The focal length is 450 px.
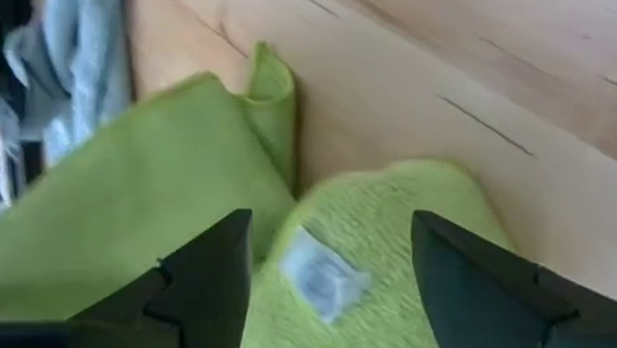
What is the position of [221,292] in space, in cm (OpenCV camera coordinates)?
(-1.5, 2.0, 7.7)

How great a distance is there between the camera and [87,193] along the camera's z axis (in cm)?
18.0

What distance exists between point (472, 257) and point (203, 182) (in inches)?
5.15

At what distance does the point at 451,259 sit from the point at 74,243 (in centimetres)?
15.4

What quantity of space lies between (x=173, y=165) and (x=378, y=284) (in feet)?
0.317

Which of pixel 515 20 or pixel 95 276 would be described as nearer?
pixel 515 20

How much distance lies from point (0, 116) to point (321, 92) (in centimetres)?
39.2

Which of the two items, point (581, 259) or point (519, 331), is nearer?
point (519, 331)

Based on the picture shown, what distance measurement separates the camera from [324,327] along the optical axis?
0.501 ft

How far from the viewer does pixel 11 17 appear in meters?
0.391

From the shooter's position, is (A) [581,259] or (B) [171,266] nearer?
(B) [171,266]

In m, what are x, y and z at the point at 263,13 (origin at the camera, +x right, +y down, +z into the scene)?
(-0.021, -0.075, 0.208)

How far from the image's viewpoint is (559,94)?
13.7 cm

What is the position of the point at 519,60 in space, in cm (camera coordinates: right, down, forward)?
(6.6, -3.5, 14.1)

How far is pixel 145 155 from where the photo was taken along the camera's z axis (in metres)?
0.186

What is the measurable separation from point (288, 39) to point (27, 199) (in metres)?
0.128

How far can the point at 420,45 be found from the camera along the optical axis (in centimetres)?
16.1

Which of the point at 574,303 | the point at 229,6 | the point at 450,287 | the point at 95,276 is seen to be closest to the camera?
the point at 574,303

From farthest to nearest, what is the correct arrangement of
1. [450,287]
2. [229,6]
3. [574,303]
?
1. [229,6]
2. [450,287]
3. [574,303]

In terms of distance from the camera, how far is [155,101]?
0.187 meters

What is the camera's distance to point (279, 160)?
0.201 m

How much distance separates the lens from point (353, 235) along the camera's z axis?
5.73 inches

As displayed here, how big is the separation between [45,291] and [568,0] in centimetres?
20.7
